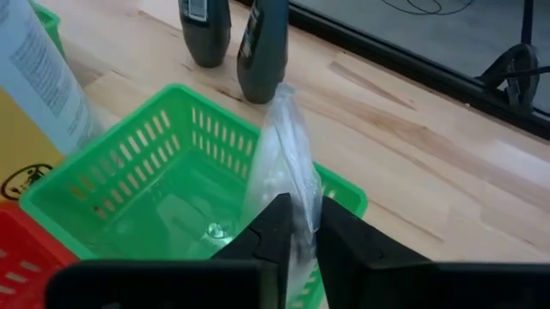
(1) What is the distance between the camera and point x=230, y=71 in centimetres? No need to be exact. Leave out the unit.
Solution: 29
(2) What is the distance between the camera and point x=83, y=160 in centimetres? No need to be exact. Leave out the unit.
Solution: 16
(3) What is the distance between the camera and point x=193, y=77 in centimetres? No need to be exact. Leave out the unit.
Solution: 28
